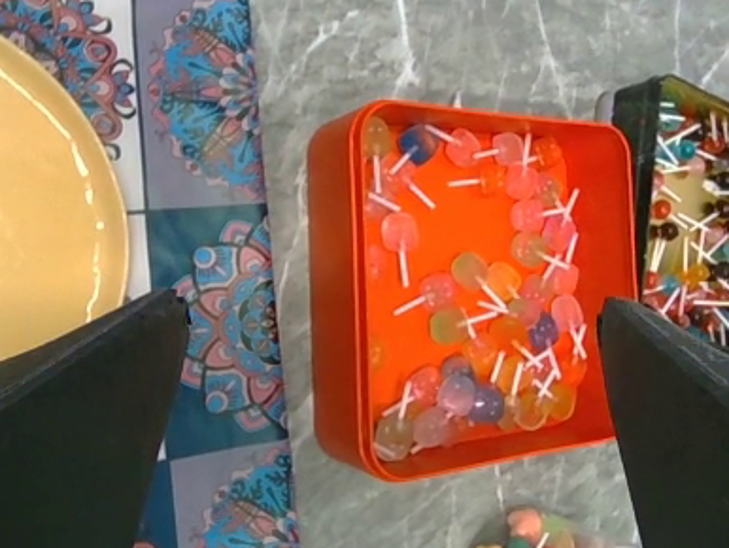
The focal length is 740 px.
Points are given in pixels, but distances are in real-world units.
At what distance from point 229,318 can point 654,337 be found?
0.901 ft

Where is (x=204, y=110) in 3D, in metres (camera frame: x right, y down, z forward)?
(-0.078, -0.080, 0.365)

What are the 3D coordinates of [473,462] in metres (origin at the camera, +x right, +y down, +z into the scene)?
(0.055, 0.094, 0.376)

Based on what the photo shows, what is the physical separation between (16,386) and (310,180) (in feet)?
0.987

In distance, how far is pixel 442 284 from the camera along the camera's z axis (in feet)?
1.392

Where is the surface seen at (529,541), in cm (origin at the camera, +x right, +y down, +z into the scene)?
(9.5, 15.3, 42.8)

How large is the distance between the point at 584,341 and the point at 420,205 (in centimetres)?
14.3

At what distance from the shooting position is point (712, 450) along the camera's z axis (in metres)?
0.092

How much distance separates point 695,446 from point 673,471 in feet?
0.037

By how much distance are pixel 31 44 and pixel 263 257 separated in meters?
0.142

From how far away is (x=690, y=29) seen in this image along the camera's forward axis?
54.6 cm

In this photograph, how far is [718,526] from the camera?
0.091 m

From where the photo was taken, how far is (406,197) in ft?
1.366

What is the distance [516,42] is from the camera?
18.26 inches

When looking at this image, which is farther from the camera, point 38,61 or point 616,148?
point 616,148

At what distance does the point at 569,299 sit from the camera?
46.6cm

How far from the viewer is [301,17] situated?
1.296 ft

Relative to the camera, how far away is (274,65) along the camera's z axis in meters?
0.388

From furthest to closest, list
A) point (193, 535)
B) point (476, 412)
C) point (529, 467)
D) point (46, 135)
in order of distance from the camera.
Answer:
point (529, 467)
point (476, 412)
point (193, 535)
point (46, 135)

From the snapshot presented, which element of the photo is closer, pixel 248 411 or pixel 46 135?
pixel 46 135

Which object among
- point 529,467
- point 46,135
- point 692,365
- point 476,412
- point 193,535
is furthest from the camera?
point 529,467

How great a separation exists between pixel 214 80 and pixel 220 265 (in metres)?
0.092
